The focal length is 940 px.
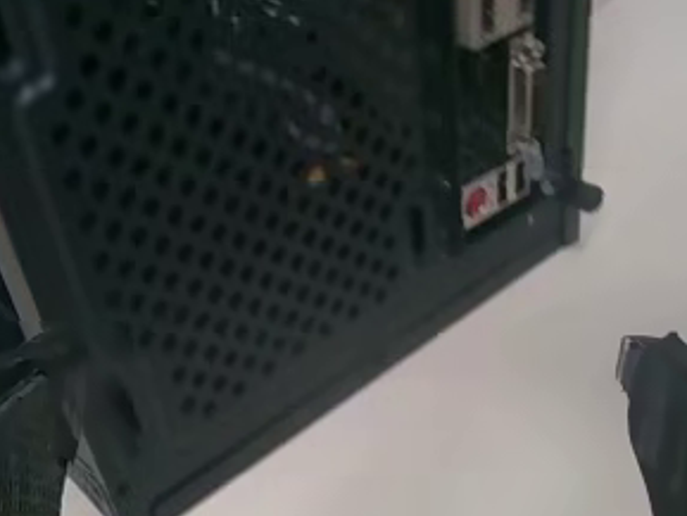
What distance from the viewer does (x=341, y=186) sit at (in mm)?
243

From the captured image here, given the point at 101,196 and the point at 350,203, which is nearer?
the point at 101,196

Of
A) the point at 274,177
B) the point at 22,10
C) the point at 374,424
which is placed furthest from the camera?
the point at 374,424

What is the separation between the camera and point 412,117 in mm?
250

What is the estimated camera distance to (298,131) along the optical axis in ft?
0.74

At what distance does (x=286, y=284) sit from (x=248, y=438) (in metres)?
0.05

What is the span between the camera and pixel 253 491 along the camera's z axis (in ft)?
0.84

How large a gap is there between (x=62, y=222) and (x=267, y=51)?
5.9 centimetres

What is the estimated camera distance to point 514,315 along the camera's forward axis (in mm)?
302

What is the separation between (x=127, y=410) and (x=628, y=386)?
14.6cm

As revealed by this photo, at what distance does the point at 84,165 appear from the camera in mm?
189

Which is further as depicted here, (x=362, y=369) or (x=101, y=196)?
(x=362, y=369)

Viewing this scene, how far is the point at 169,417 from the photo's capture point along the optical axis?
23.5 centimetres

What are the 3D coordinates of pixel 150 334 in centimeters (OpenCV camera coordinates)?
(-4.6, 1.8, 22.0)

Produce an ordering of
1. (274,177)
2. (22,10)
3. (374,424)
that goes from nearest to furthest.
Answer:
(22,10) < (274,177) < (374,424)

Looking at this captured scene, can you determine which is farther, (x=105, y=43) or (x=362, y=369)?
(x=362, y=369)

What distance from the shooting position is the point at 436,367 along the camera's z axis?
0.940 feet

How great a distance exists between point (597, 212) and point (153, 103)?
0.19 m

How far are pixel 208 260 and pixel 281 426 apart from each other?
6.4cm

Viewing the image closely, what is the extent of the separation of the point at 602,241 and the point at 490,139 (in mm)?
74

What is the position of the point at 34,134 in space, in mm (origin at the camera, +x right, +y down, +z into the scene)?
(-60, -24, 179)

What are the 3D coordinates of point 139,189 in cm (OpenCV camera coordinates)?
(-4.4, -1.5, 20.1)

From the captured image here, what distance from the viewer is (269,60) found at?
212 millimetres
